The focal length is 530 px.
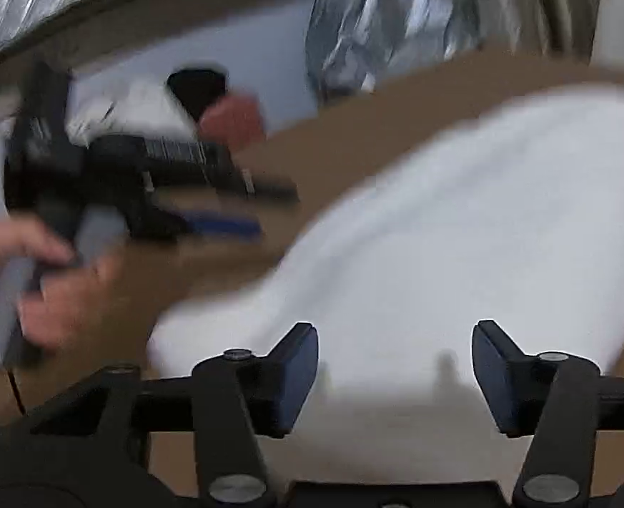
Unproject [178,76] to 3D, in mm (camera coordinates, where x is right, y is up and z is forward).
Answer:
(-243, 307, 903)

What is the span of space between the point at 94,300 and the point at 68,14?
2.686 feet

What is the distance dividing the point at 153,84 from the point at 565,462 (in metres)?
0.899

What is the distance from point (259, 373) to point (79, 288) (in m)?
0.213

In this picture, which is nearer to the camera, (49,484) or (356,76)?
(49,484)

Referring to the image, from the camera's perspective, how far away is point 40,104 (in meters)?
0.279

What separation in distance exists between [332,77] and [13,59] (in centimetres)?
68.6

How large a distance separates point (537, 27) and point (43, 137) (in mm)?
1168

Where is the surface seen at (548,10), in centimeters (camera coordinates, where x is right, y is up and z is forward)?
(54.7, 57.6, 109.5)

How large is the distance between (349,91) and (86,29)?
0.575 metres

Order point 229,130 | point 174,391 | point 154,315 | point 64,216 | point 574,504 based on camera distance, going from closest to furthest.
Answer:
point 574,504 → point 174,391 → point 64,216 → point 154,315 → point 229,130

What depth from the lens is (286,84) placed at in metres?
1.181

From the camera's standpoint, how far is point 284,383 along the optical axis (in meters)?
0.105

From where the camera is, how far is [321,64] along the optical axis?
3.697ft

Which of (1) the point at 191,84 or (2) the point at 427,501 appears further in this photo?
(1) the point at 191,84

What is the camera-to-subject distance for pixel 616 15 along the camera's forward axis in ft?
2.504

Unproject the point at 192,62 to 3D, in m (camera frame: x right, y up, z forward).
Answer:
(-0.263, 0.401, 1.086)

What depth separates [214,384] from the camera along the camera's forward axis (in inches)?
3.69

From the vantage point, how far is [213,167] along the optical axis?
0.291 meters

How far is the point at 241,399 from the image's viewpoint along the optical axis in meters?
0.088

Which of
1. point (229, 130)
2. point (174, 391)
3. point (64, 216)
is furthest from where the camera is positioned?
point (229, 130)

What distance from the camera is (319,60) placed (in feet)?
3.698

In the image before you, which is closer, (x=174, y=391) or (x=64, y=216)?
(x=174, y=391)
